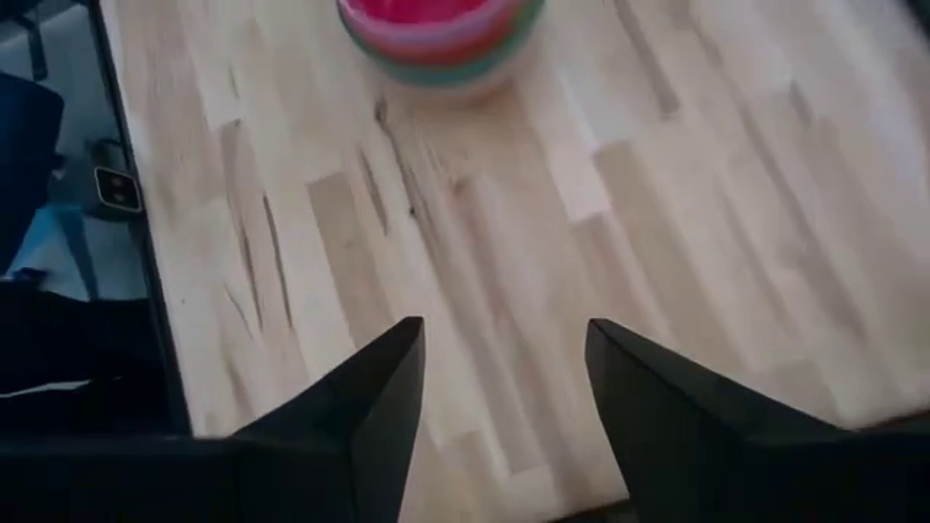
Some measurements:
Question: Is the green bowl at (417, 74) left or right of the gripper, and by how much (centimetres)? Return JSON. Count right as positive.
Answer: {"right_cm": -4.6}

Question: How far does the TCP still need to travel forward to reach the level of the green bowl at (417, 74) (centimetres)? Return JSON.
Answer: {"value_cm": 29.7}

